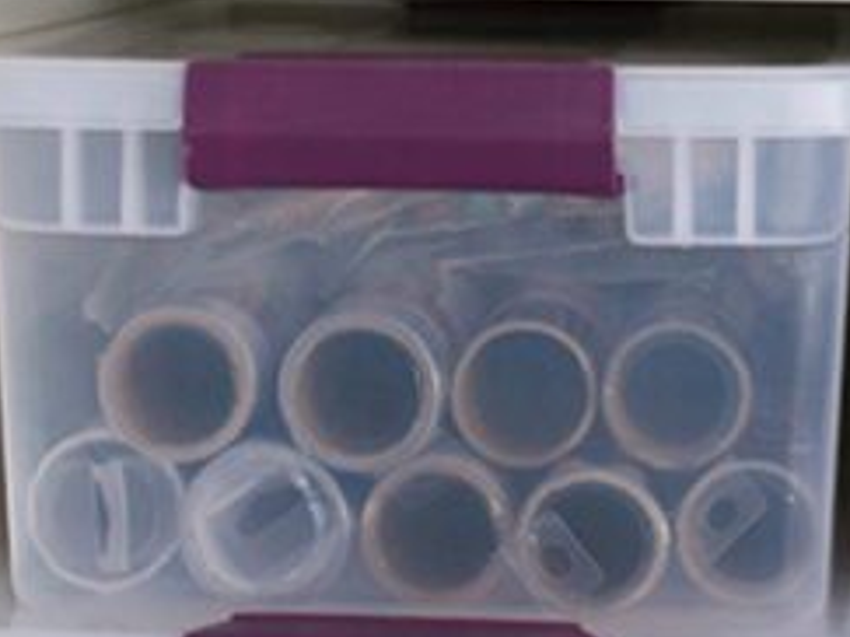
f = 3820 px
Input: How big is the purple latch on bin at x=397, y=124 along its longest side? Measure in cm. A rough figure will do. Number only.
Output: 12
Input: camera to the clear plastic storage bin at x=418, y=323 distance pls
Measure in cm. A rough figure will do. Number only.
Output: 108
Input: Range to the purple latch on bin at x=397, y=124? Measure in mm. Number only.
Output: 1066
